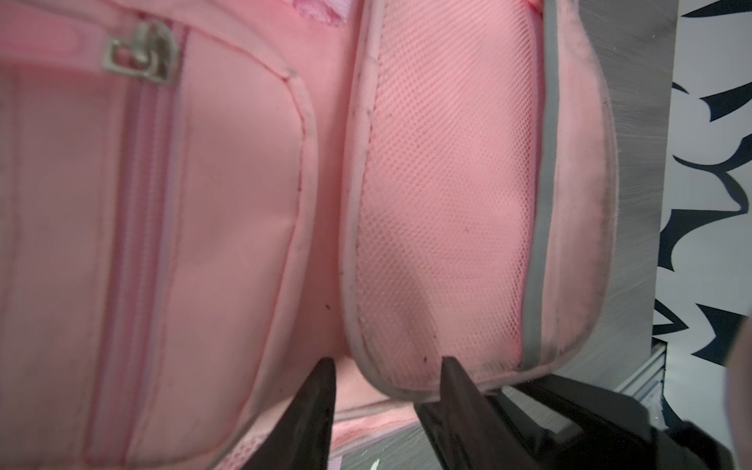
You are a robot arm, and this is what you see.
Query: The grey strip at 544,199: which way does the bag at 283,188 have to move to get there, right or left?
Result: Right.
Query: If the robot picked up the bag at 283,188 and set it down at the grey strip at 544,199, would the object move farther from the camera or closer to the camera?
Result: Farther.
